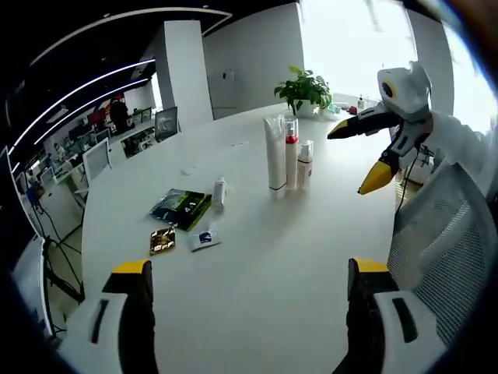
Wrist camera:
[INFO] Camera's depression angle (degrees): 36 degrees
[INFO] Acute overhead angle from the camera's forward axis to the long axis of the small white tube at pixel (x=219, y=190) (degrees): 3 degrees
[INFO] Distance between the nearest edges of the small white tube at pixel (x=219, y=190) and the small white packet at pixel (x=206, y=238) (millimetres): 51 millimeters
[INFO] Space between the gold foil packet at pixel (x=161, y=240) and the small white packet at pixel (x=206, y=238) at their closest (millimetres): 30 millimeters
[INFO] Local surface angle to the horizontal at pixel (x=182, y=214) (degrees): 2 degrees
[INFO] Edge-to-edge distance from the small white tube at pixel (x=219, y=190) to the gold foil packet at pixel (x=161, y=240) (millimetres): 95 millimeters
